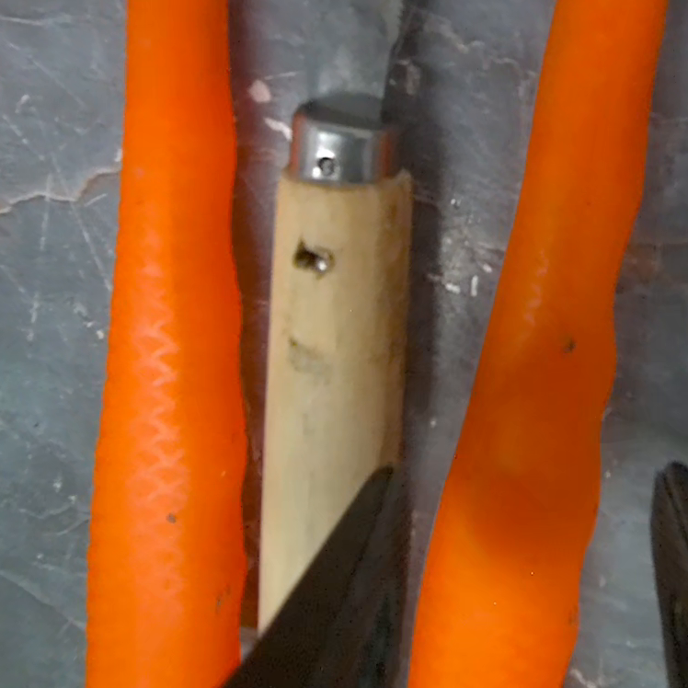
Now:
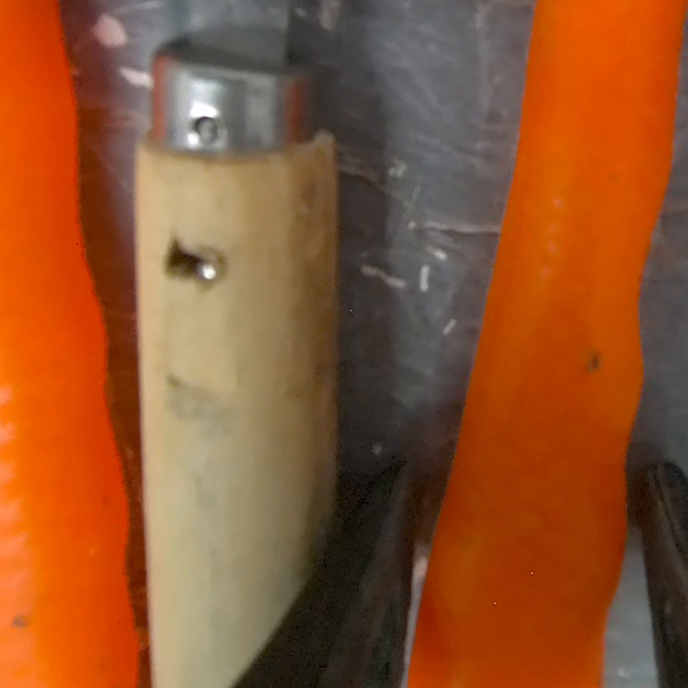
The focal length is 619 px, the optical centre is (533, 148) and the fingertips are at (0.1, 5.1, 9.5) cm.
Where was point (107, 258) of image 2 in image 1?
[245, 256]
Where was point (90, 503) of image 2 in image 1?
[224, 437]
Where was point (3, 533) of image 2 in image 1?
[166, 450]
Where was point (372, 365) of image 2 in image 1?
[431, 352]
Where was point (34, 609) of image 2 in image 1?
[182, 510]
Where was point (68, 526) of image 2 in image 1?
[209, 451]
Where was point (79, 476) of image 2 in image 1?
[218, 415]
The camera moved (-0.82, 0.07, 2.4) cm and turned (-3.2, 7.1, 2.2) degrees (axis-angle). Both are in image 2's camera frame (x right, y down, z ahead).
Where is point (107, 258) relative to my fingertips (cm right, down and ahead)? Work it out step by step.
In image 1: (245, 256)
Lens distortion: small
With the camera's turn undone = (245, 256) rotated by (3.2, -7.1, -2.2) degrees = (153, 240)
Disparity in x = 153 − 107 = 46 px
Pixels from centre = 153 − 533 = -380 px
Depth = (focal length × move right − pixels from centre × move ahead) ÷ disparity = (619 × (-0.82) − (-380) × 2.4) ÷ 46 = (-507.58 − (-912)) ÷ 46 = 404.42 ÷ 46 = 8.8 cm
Right of the camera = (x − centre x) × depth ÷ focal length = (107 − 533) × 8.8 ÷ 619 = -6.1 cm
Down from the camera = (y − centre y) × depth ÷ focal length = (258 − 148) × 8.8 ÷ 619 = 1.6 cm
Offset = (right, down, depth) − fingertips = (-6.1, 1.6, 8.8) − (0.1, 5.1, 9.5) = (-6.2, -3.5, -0.7) cm
Between the fingers? no
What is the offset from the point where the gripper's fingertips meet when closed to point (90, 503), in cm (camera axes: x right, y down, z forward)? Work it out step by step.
In image 1: (224, 437)
Lens distortion: small
With the camera's turn undone = (224, 437) rotated by (3.2, -7.1, -2.2) degrees = (143, 428)
Disparity in y = 428 − 503 = -75 px
Pixels from centre = 428 − 148 = 280 px
Depth = (focal length × move down − pixels from centre × move ahead) ÷ disparity = (619 × 0.07 − 280 × 2.4) ÷ (-75) = (43.33 − 672) ÷ (-75) = -628.67 ÷ (-75) = 8.4 cm
Right of the camera ≈ -6.0 cm
Down from the camera ≈ 4.5 cm
Offset = (right, down, depth) − fingertips = (-6.0, 4.5, 8.4) − (0.1, 5.1, 9.5) = (-6.1, -0.6, -1.1) cm
Between the fingers? no
